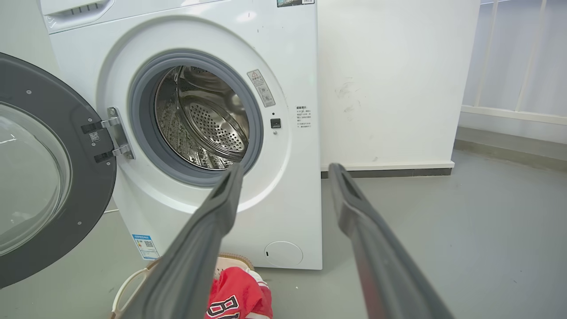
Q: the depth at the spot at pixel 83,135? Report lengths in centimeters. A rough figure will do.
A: 48 centimeters.
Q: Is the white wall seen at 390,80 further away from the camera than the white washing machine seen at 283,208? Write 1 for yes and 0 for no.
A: 1
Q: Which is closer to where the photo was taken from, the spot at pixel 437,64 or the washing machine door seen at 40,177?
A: The washing machine door seen at 40,177.
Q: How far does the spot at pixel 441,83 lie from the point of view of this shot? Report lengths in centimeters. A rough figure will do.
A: 94 centimeters.
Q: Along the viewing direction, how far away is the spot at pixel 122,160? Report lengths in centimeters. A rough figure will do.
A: 59 centimeters.
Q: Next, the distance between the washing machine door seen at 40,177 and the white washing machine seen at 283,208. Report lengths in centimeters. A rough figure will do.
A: 53 centimeters.
